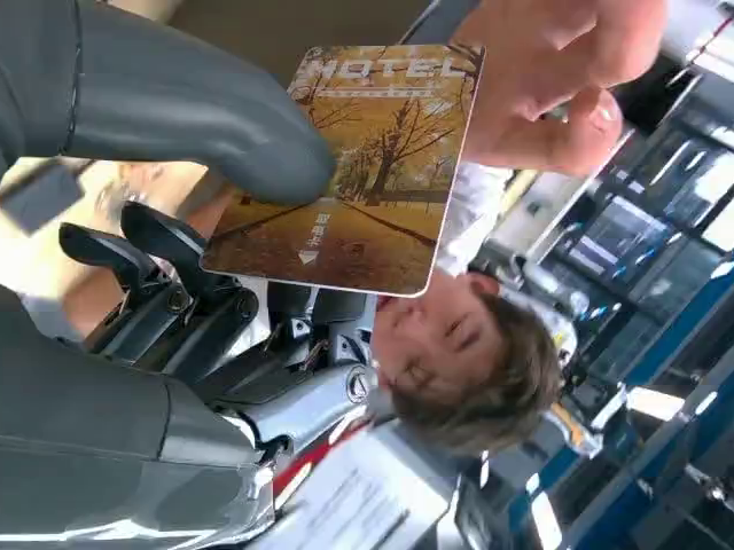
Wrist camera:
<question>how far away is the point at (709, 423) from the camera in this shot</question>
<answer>3245 mm</answer>
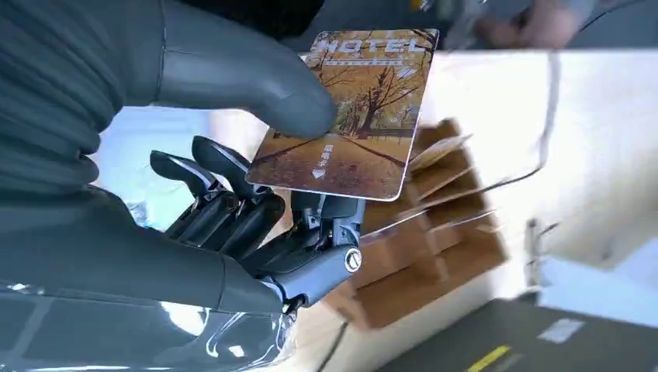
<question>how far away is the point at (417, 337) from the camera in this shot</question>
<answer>539 mm</answer>
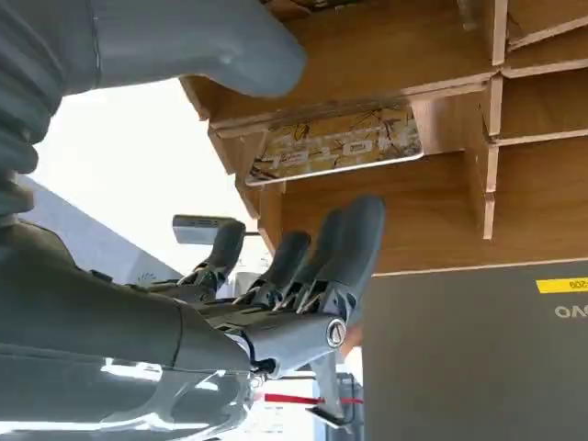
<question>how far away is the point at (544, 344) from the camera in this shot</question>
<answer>284 mm</answer>
